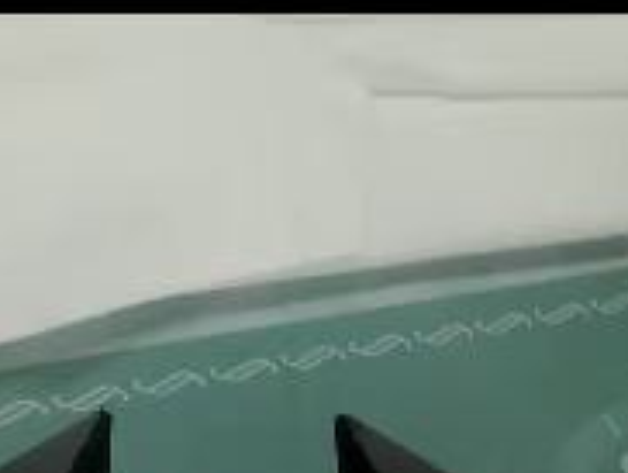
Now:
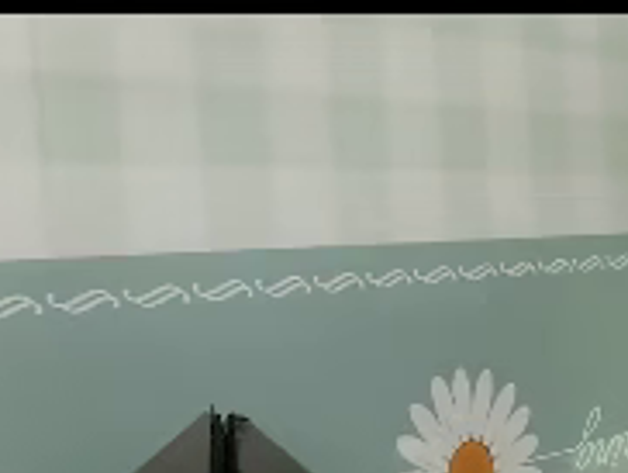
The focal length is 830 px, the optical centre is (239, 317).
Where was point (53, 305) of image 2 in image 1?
[285, 357]
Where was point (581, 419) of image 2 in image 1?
out of view
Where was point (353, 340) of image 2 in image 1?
[575, 361]
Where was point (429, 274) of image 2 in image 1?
out of view
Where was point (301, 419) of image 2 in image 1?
[521, 442]
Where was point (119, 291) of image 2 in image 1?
[343, 338]
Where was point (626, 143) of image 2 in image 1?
out of view
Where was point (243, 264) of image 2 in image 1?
[461, 299]
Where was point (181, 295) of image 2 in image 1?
[401, 335]
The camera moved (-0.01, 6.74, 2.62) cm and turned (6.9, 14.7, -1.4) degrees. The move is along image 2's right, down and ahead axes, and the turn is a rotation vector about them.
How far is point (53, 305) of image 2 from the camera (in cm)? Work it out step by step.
Same point in image 1: (285, 357)
Lens distortion: small
Corrected for the turn = (285, 357) rotated by (-6.9, -14.7, 1.4) degrees = (66, 459)
Parallax in y = 459 − 305 = 154 px
Pixels from centre = 459 − 317 = 142 px
Depth = (focal length × move down − pixels from centre × move ahead) ÷ parallax = (830 × 6.74 − 142 × 2.62) ÷ 154 = (5594.2 − 372.04) ÷ 154 = 5222.16 ÷ 154 = 33.9 cm
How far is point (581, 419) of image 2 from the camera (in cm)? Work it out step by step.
Same point in image 1: out of view, so can't triangulate
Estimated depth ≈ 52.5 cm
